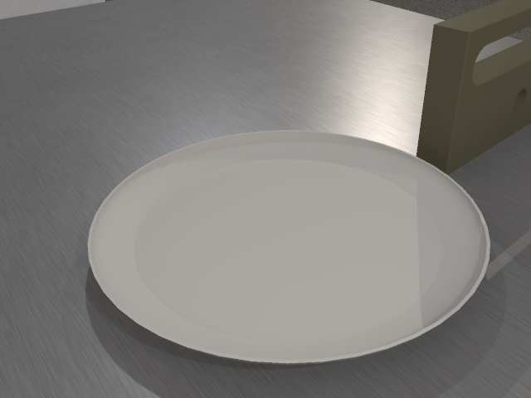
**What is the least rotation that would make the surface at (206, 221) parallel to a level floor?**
Approximately 0°.

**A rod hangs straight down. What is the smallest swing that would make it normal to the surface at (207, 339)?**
Approximately 21°.

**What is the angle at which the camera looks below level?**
Approximately 32°.

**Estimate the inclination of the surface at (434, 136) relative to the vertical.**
Approximately 0°.

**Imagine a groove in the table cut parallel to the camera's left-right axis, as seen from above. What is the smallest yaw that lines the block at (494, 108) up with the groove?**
Approximately 43°.

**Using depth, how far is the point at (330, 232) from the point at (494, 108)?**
Approximately 6 inches.

